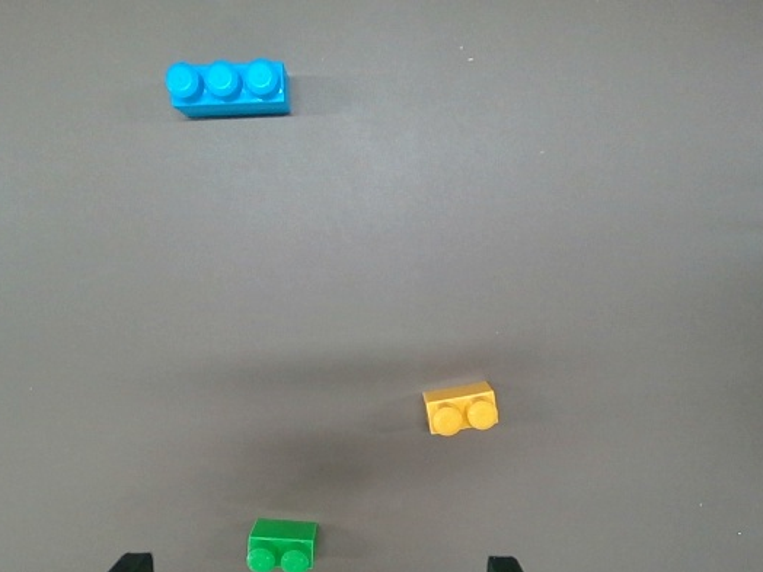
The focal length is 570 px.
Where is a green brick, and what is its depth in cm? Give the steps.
Pixel: (283, 546)
Edge pixels: (248, 545), (315, 550)
Size in the image = sqrt((315 - 248)^2 + (550 - 545)^2) = 67 px
True size ≈ 6.4 cm
Depth = focal length * true size / size in the image = 570 * 6.4 / 67 = 54.4 cm
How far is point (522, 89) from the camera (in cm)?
49.1
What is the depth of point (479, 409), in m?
0.497
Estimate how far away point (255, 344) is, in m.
0.540
